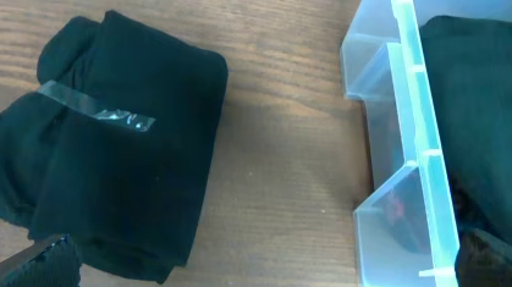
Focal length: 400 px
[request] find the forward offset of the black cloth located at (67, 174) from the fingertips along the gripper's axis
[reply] 129 millimeters
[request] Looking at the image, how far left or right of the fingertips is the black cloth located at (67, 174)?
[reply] 117 millimeters left
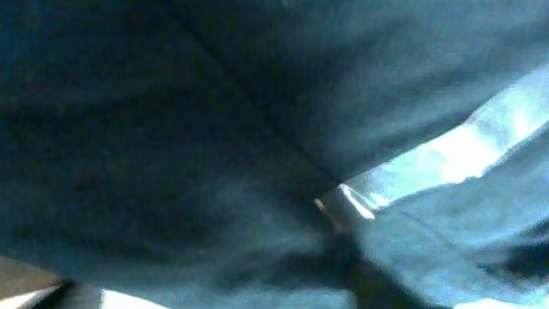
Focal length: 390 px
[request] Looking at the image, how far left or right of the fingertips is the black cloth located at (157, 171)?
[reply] 14 millimeters left
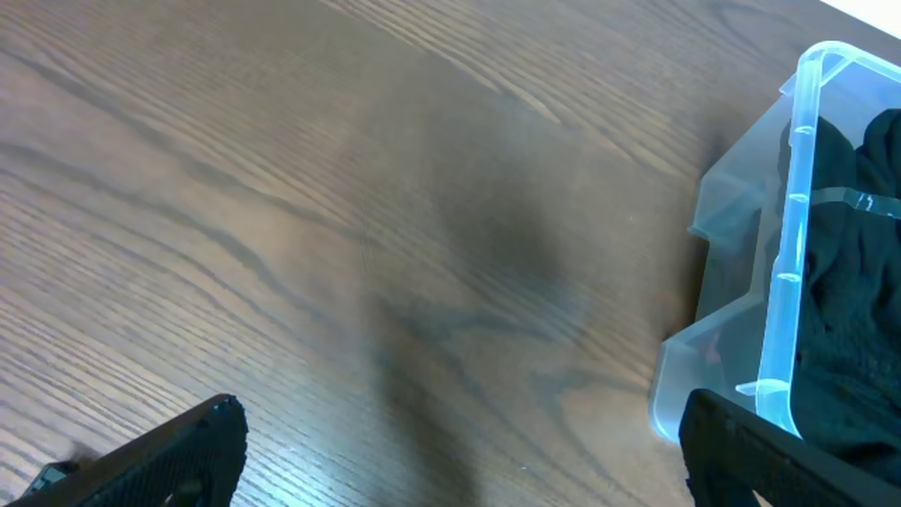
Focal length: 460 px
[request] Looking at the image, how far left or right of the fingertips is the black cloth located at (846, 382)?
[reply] 197 millimeters right
